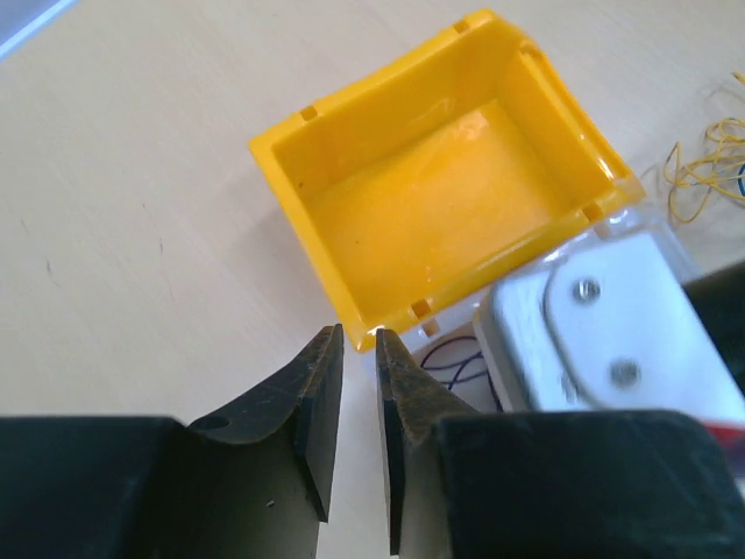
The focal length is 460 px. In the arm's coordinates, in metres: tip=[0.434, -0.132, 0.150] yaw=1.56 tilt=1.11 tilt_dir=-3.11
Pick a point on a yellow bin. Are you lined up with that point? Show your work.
Yellow bin: at (456, 163)
Spot straight below the gripper: (387, 359)
Gap right in the image ≈ 0.047 m
Gap up in the image ≈ 0.123 m
Image right, in the arm's axes = (cos(yaw), sin(yaw)) = (cos(1.56), sin(1.56)) = (0.011, 1.000)
Image up, in the arm's axes = (-sin(yaw), cos(yaw)) = (-1.000, 0.011)
Move = gap right × image right + gap up × image up = 0.047 × (0.011, 1.000) + 0.123 × (-1.000, 0.011) = (-0.122, 0.048) m
New position = tip + move = (0.434, -0.132) + (-0.122, 0.048) = (0.312, -0.084) m
Distance to move = √((-0.122)² + 0.048²) = 0.131 m
Lined up (within 0.02 m)? 0.131 ≥ 0.02, so no
